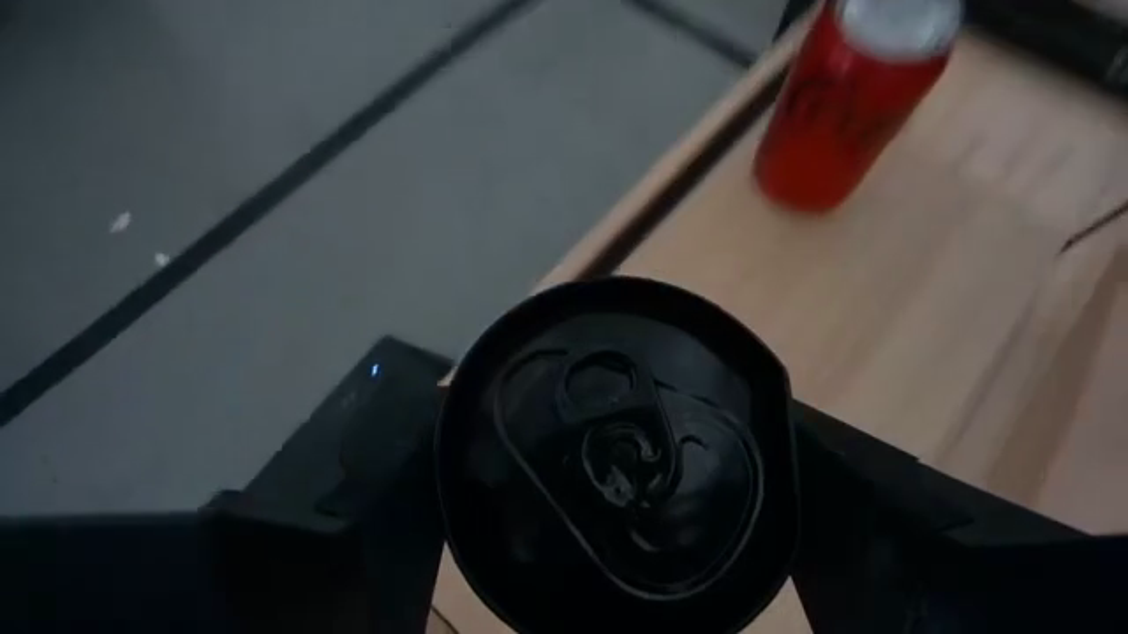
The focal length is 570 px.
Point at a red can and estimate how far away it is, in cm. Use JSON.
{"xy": [871, 60], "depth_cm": 25.6}
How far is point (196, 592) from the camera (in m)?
0.04
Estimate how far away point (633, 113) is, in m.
1.49
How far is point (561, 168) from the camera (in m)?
1.43
